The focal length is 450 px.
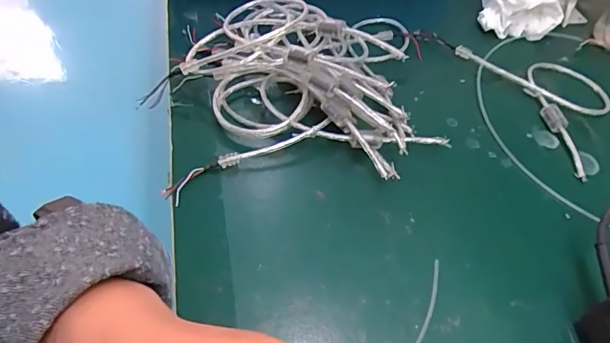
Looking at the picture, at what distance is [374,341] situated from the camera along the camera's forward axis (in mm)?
294

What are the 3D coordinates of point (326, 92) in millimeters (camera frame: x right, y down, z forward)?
(18, -66, 370)

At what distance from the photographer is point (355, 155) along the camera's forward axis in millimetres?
386

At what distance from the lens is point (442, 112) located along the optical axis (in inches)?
17.00

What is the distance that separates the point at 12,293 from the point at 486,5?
0.537 meters

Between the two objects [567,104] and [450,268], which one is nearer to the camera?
[450,268]

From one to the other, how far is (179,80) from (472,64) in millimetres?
304

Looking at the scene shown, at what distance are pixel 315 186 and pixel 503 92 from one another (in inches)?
9.24

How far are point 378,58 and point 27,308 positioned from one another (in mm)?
373

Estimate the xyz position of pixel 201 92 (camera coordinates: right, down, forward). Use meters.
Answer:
(-0.107, -0.082, 0.457)

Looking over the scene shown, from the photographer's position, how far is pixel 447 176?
1.243 ft

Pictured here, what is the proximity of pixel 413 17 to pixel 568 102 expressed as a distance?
20.8 centimetres

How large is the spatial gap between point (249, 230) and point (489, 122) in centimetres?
25.4

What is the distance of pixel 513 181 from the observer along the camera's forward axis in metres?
0.390

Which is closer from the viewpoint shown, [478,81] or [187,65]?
[187,65]

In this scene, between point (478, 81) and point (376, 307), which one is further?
point (478, 81)

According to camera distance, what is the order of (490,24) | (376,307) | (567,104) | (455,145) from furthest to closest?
(490,24), (567,104), (455,145), (376,307)

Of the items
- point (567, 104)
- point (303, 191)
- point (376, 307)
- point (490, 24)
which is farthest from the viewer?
point (490, 24)

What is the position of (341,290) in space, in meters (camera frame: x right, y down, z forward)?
(0.025, 0.083, 0.313)

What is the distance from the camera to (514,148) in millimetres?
414

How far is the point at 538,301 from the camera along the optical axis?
32.3 centimetres

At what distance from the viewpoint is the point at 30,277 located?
0.184m

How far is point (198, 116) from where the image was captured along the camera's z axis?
421mm
